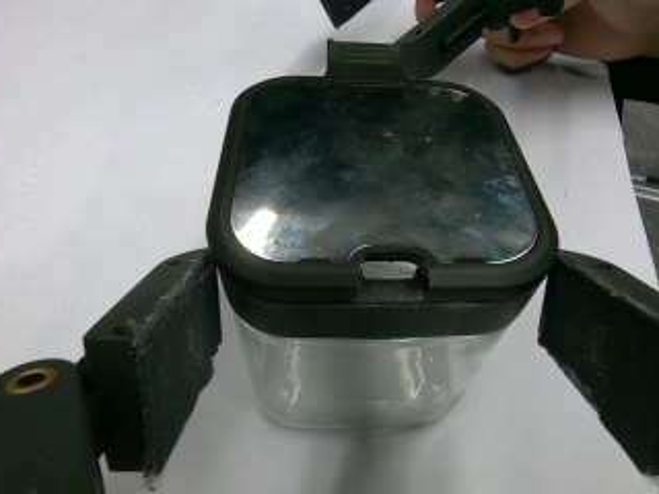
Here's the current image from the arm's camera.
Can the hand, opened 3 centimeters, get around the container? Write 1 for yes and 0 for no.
0

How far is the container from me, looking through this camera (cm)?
Looks like 7.7 centimeters.

